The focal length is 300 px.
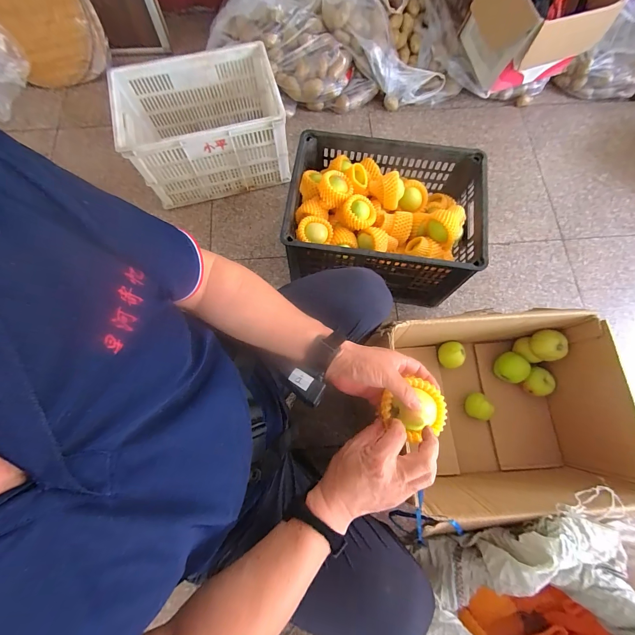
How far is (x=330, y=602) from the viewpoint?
0.416 metres

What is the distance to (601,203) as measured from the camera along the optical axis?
3.674ft

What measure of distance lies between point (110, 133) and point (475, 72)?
147.2 cm

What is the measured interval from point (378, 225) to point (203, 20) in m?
1.507

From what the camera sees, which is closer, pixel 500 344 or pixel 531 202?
pixel 500 344

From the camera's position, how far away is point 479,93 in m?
1.189

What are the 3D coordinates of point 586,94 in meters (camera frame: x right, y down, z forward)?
(1.082, -0.898, 1.213)

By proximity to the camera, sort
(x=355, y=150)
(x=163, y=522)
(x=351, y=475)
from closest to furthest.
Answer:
(x=163, y=522)
(x=351, y=475)
(x=355, y=150)

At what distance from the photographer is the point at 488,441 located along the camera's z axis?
672mm

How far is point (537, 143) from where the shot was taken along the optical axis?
119.0 cm

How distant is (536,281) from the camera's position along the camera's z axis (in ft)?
3.380

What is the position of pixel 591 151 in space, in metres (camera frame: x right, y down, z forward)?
(1.066, -0.646, 1.174)

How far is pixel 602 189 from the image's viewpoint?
1.138 m

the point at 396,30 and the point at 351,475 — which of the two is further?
the point at 396,30

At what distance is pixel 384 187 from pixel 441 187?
0.294m

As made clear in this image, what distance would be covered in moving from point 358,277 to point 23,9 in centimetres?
164.6

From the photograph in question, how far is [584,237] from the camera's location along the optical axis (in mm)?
1083

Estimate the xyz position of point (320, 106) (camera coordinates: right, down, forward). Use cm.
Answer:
(1.0, -84.6, 120.9)

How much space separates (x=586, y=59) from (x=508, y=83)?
34.0 cm

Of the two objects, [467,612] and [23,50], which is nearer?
[467,612]

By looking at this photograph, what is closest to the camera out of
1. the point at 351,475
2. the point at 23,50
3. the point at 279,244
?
the point at 351,475

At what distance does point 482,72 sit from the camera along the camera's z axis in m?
1.149
